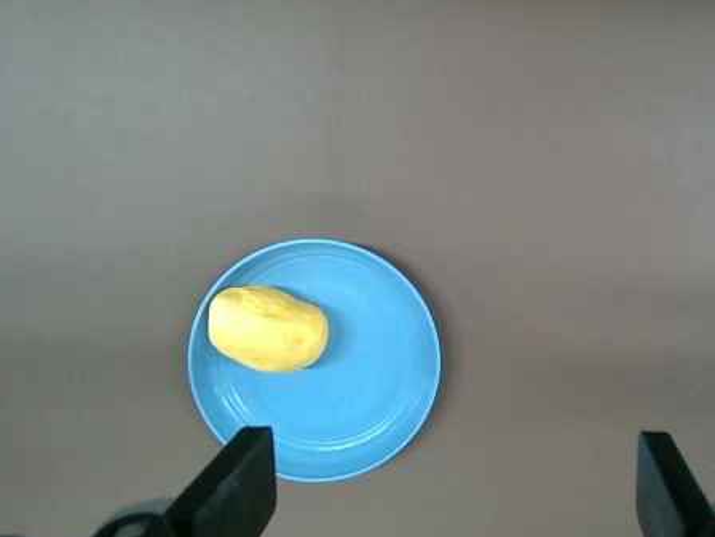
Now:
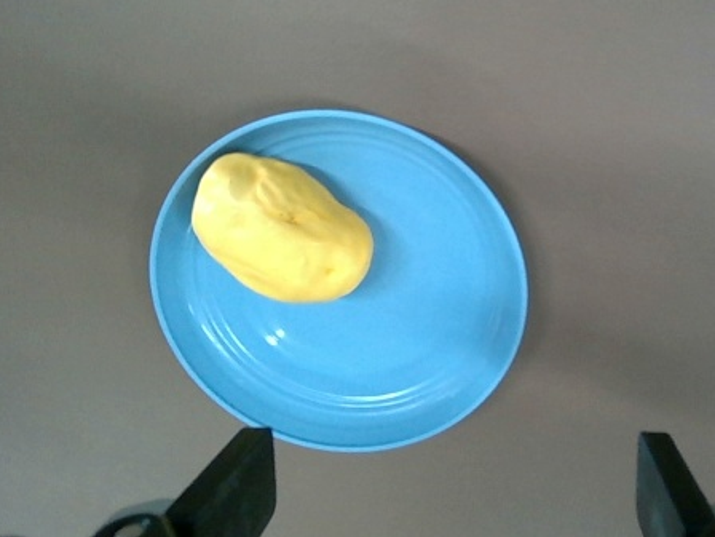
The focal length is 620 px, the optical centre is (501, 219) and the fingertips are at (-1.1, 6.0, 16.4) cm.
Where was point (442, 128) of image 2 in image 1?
[356, 238]
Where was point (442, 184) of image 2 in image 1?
[368, 274]
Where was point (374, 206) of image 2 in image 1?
[325, 300]
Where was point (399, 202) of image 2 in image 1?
[340, 292]
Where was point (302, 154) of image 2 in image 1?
[270, 278]
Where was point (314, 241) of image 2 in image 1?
[285, 323]
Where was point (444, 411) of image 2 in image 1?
[398, 438]
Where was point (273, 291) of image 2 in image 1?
[267, 364]
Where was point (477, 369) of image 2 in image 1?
[416, 403]
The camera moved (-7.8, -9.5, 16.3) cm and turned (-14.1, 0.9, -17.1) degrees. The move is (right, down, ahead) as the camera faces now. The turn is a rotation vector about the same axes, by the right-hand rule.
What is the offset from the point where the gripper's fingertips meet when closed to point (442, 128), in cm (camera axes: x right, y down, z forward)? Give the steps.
In image 1: (356, 238)
Lens distortion: small
Corrected for the turn = (356, 238) rotated by (14.1, -0.9, 17.1) degrees = (365, 38)
Parallax in y = 38 − 128 = -90 px
Pixels from centre = 38 − 219 = -181 px
Depth = (focal length × move down − pixels from centre × move ahead) ÷ parallax = (620 × (-9.5) − (-181) × 16.3) ÷ (-90) = (-5890 − (-2950.3)) ÷ (-90) = -2939.7 ÷ (-90) = 32.7 cm
Right of the camera = (x − centre x) × depth ÷ focal length = (442 − 501) × 32.7 ÷ 620 = -3.1 cm
Down from the camera = (y − centre y) × depth ÷ focal length = (128 − 219) × 32.7 ÷ 620 = -4.8 cm
From the fingertips = (right, down, depth) − fingertips = (-3.1, -4.8, 32.7) − (-1.1, 6.0, 16.4) = (-2.0, -10.8, 16.3) cm
Between the fingers? no
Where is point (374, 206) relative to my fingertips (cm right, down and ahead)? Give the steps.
In image 1: (325, 300)
Lens distortion: small
Corrected for the turn = (325, 300) rotated by (14.1, -0.9, 17.1) degrees = (320, 91)
Parallax in y = 91 − 206 = -115 px
Pixels from centre = 91 − 219 = -128 px
Depth = (focal length × move down − pixels from centre × move ahead) ÷ parallax = (620 × (-9.5) − (-128) × 16.3) ÷ (-115) = (-5890 − (-2086.4)) ÷ (-115) = -3803.6 ÷ (-115) = 33.1 cm
Right of the camera = (x − centre x) × depth ÷ focal length = (374 − 501) × 33.1 ÷ 620 = -6.8 cm
Down from the camera = (y − centre y) × depth ÷ focal length = (206 − 219) × 33.1 ÷ 620 = -0.7 cm
From the fingertips = (right, down, depth) − fingertips = (-6.8, -0.7, 33.1) − (-1.1, 6.0, 16.4) = (-5.7, -6.7, 16.7) cm
Between the fingers? no
